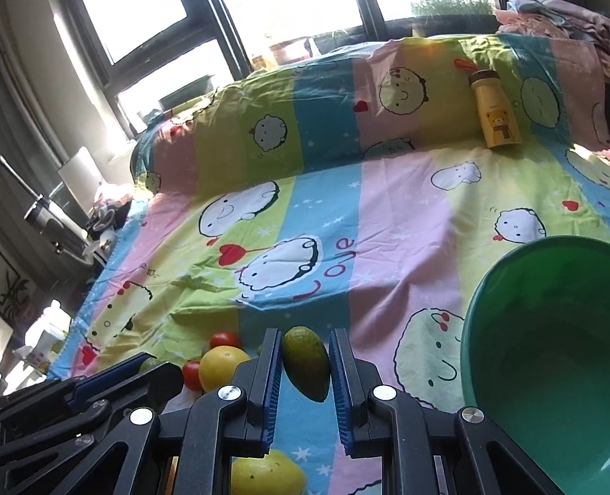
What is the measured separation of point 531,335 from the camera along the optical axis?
18.9cm

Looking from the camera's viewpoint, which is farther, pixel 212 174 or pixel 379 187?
pixel 212 174

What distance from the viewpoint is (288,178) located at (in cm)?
53.4

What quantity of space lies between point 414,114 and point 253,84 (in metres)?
0.34

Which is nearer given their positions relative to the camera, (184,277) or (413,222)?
(413,222)

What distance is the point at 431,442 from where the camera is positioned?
0.06 meters

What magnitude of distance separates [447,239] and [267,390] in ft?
0.87

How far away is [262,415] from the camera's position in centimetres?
7.0

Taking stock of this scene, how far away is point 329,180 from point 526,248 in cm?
35.3

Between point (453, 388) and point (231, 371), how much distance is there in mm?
180

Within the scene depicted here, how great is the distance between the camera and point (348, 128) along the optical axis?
0.52 metres

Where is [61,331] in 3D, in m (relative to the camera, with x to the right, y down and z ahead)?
(-0.871, 0.287, 0.747)

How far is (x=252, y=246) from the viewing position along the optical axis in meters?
0.42

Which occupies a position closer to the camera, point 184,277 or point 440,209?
point 440,209

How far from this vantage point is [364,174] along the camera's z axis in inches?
18.28

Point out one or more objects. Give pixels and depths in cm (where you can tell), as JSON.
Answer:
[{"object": "bedsheet", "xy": [403, 242], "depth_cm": 31.8}, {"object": "green bowl", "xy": [579, 365]}]

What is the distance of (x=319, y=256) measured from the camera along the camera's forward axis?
0.34 metres

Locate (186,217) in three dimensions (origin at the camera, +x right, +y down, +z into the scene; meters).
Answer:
(-0.244, -0.064, 0.572)
